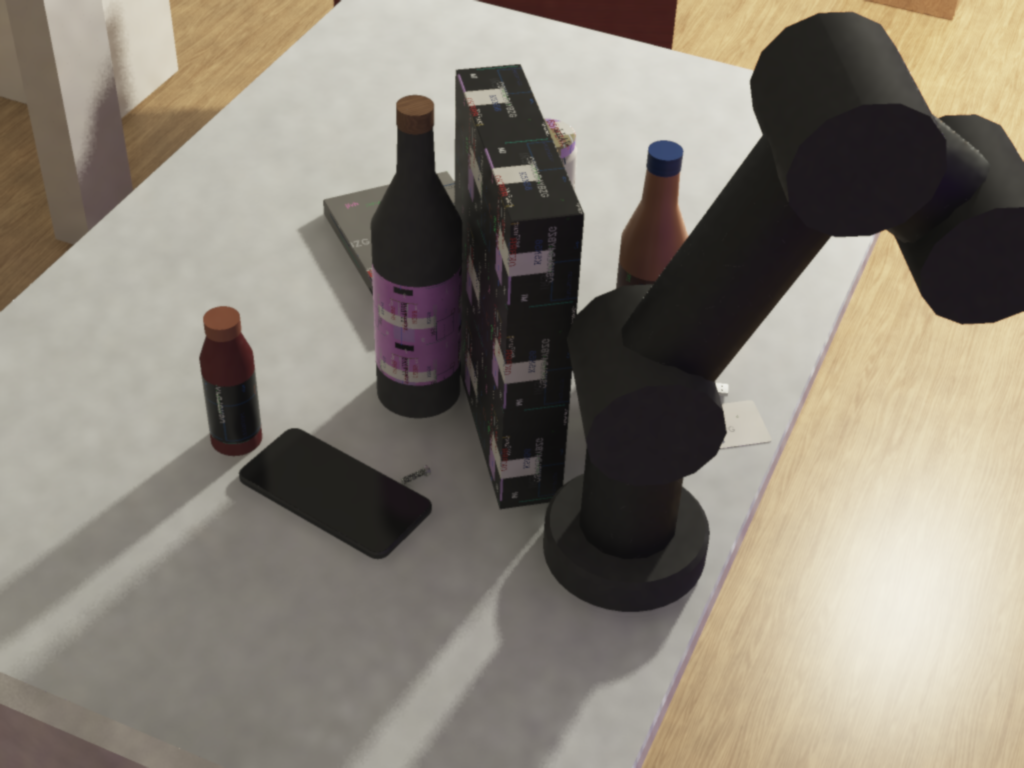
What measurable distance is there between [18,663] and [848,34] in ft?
2.46

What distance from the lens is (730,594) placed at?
224.6 centimetres

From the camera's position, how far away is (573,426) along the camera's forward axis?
53.83 inches

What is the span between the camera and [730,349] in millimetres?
1070

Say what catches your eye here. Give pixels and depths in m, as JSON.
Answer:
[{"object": "box", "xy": [515, 281], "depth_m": 1.125}, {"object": "phone", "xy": [336, 492], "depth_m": 1.288}]

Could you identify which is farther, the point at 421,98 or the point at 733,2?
the point at 733,2

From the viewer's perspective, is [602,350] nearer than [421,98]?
Yes

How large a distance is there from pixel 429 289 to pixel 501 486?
17.3 cm

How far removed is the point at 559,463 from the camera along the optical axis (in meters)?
1.27

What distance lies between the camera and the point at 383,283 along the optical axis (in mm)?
1278

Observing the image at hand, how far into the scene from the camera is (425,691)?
3.781 ft

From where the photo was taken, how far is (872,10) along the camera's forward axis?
11.602 ft

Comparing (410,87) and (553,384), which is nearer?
(553,384)

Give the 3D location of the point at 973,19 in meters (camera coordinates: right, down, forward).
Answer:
(1.057, -0.835, 3.520)

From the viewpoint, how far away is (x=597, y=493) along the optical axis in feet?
3.87

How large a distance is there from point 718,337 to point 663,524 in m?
0.20

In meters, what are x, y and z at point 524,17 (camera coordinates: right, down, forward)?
(0.015, -0.452, 1.897)

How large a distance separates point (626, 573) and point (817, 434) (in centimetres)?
136.5
